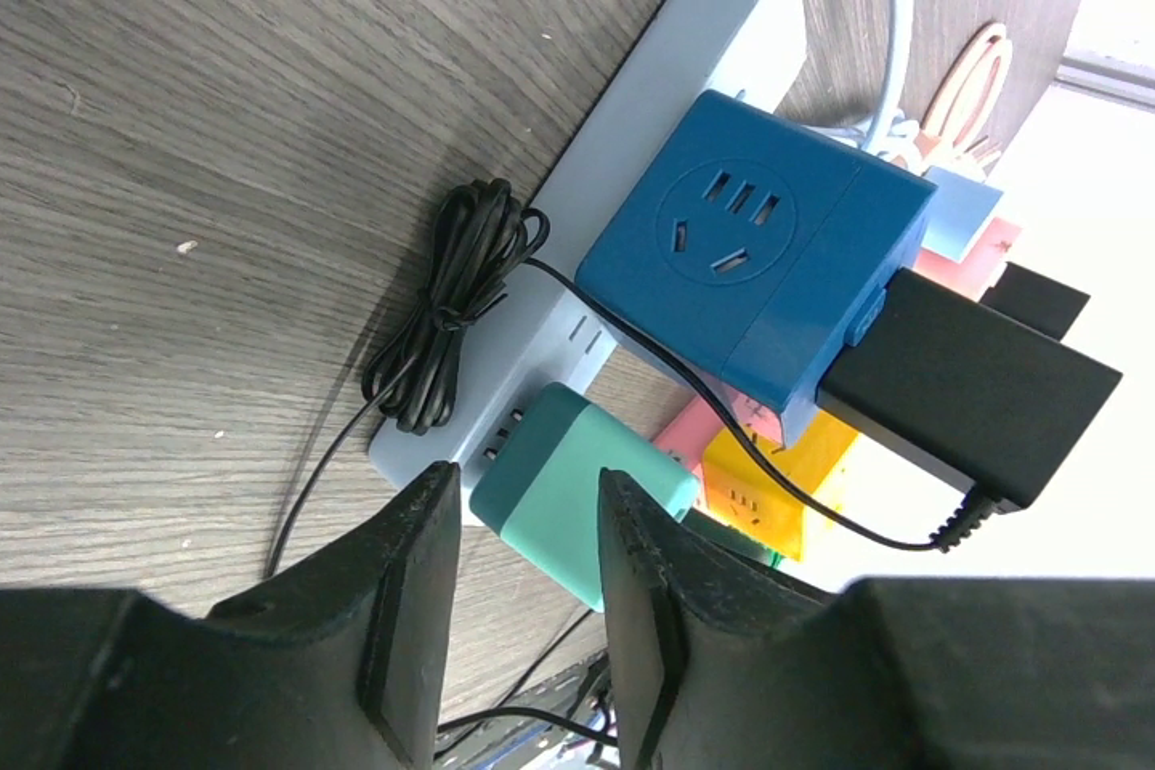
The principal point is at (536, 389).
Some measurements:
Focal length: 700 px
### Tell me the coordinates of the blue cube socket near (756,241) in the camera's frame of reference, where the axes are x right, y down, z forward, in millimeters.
(49, -33, 155)

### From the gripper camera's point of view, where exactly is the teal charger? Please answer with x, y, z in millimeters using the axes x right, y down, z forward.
(0, 26, 170)

